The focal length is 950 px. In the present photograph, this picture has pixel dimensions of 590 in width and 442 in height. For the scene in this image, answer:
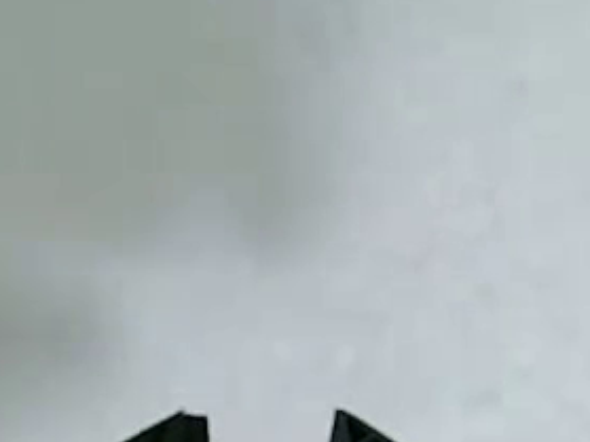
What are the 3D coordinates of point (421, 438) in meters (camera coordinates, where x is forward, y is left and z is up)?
(0.161, -0.022, -0.037)

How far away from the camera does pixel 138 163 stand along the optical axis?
0.156 metres

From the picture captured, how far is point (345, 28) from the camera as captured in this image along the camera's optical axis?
163 millimetres

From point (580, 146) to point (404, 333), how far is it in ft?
0.146

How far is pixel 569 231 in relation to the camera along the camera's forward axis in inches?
6.59

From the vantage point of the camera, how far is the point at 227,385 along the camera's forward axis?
15.6 centimetres

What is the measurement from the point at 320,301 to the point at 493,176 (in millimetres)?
37

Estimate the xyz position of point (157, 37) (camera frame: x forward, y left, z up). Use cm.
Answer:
(15.8, 2.2, 3.0)

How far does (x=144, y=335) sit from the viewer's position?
15.4 cm

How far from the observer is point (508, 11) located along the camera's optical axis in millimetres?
168

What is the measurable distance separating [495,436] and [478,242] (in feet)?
0.110

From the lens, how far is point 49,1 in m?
0.155

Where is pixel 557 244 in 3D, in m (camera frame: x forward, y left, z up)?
(0.167, -0.045, -0.004)

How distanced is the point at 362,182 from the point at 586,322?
0.046m

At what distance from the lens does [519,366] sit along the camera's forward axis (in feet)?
0.539

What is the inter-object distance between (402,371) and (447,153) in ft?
0.124

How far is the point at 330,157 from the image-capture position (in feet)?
0.529

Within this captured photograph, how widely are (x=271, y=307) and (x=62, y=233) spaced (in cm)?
3.6
